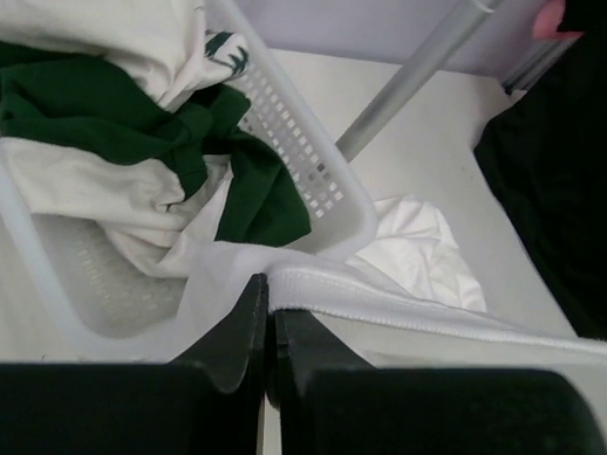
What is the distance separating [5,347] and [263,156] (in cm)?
24.1

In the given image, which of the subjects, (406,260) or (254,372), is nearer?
(254,372)

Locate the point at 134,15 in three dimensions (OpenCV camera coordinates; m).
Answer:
(-0.119, -0.149, 0.313)

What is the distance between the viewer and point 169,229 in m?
0.352

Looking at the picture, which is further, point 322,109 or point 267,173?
point 322,109

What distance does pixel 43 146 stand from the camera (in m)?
0.284

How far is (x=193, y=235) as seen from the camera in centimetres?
34.3

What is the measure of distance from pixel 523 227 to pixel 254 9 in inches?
18.21

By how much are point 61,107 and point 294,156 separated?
0.202 meters

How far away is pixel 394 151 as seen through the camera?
619mm

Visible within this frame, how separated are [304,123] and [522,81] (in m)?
0.648

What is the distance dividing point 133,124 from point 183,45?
2.85 inches

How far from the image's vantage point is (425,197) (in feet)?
1.973

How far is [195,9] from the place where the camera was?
14.22 inches

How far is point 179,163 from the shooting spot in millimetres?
350

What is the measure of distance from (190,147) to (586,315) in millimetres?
544

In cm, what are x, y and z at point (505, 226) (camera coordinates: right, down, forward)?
(28.1, -0.2, 64.8)

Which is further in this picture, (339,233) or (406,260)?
(406,260)

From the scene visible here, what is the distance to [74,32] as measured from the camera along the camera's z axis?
296 millimetres

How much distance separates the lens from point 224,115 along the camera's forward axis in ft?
1.193

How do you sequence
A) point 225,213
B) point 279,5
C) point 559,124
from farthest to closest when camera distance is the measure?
point 559,124 → point 279,5 → point 225,213

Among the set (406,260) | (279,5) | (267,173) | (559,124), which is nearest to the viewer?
(267,173)

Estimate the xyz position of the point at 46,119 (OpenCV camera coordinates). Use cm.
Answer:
(-16.5, -6.9, 28.3)
